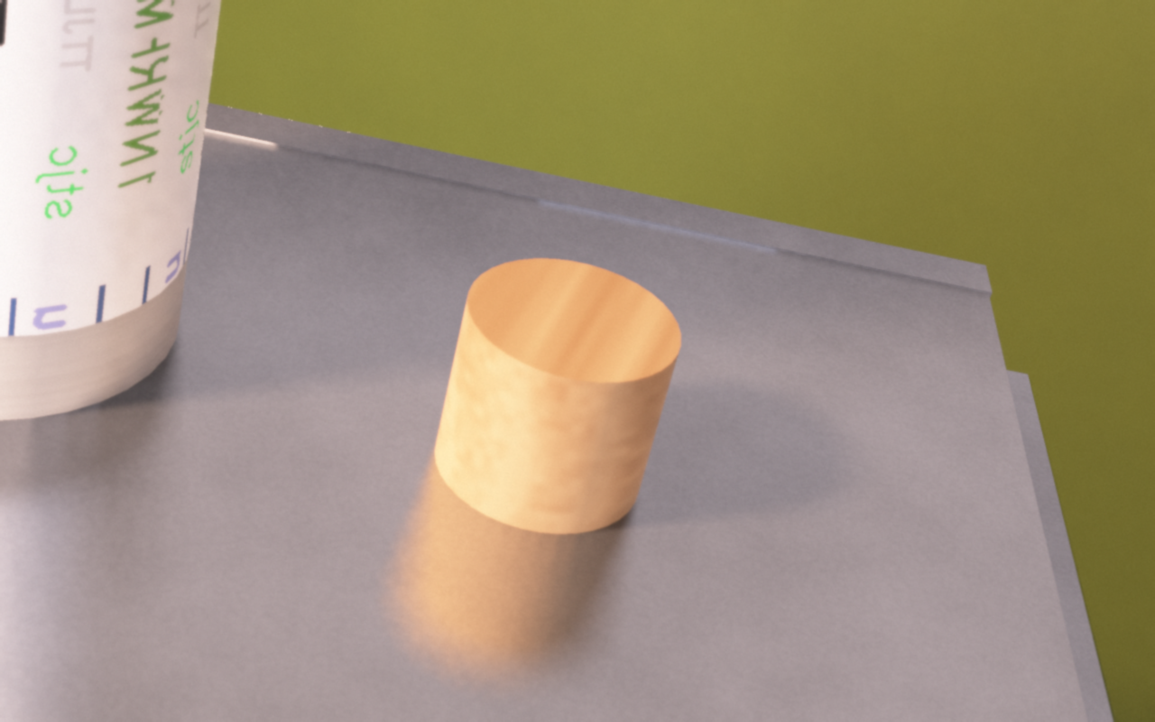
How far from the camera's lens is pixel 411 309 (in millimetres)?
352

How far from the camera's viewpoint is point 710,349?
36.1 cm

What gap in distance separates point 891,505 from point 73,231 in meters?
0.134

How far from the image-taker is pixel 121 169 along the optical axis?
0.952 ft

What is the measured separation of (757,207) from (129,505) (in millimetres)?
650

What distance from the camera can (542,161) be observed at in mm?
964

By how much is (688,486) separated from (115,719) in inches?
4.05

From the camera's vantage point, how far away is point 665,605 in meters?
0.301

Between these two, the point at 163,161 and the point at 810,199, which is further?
the point at 810,199

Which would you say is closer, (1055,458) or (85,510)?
(85,510)

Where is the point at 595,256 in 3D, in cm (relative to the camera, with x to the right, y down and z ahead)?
(0.3, -1.9, 37.9)

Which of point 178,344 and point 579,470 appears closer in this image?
point 579,470

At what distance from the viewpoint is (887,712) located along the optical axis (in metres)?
0.292

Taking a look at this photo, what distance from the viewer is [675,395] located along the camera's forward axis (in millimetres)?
347

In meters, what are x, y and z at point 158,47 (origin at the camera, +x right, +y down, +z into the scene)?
(-0.057, -0.043, 0.284)

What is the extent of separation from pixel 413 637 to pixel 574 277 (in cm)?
6.4

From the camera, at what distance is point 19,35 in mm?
270
